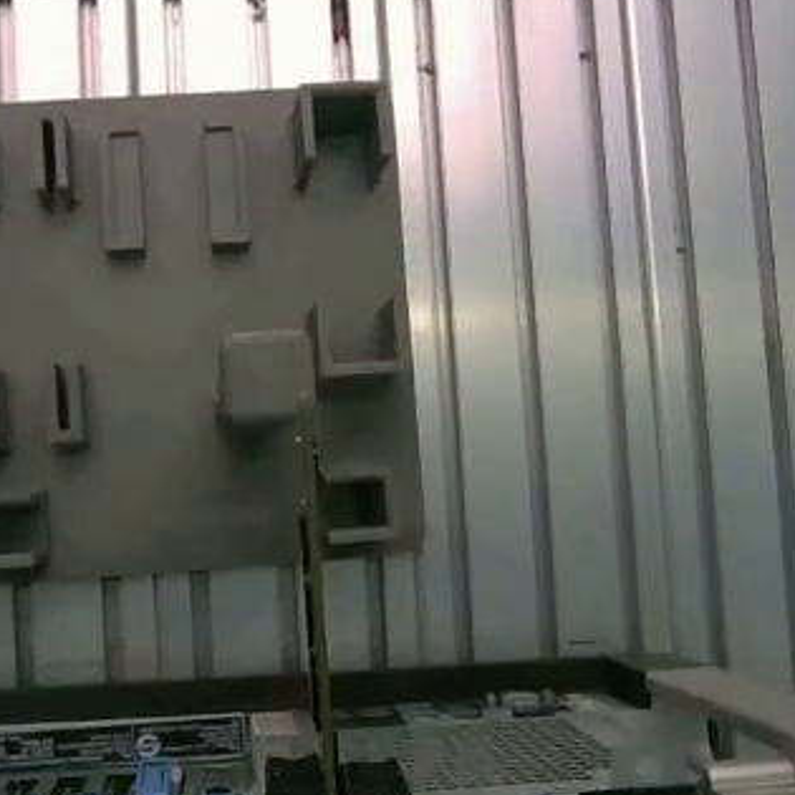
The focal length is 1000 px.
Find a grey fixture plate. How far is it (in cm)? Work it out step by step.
Pixel: (170, 357)
Edge pixels: (164, 96), (195, 572)
Size in pixels = sqrt((195 - 164)^2 + (572 - 96)^2) = 477 px
Physical size ≈ 21.7 cm
Depth = focal length * physical size / size in pixels = 1000 * 21.7 / 477 = 45.5 cm
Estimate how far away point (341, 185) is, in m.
0.462
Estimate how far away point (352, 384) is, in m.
0.453
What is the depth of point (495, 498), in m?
0.462
